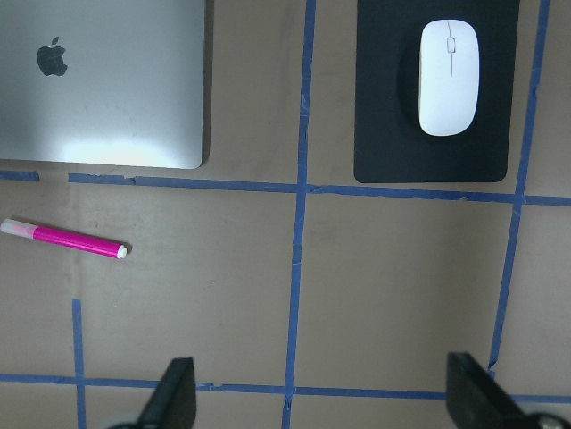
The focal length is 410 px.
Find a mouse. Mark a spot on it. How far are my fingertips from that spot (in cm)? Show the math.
Where the fingertips would meet: at (318, 367), depth ≈ 16.0 cm
Mouse: at (449, 79), depth ≈ 40.5 cm
Forward = object depth - fingertip depth = 40.5 - 16.0 = 24.5 cm
Right of the fingertips ≈ 14.5 cm
Down from the fingertips ≈ -19.0 cm
Straight-line distance = sqrt(forward^2 + right^2 + down^2) = sqrt(24.5^2 + 14.5^2 + (-19.0)^2) = 34.2 cm
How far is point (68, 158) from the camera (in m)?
0.431
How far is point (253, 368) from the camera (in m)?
0.484
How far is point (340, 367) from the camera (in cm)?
48.5
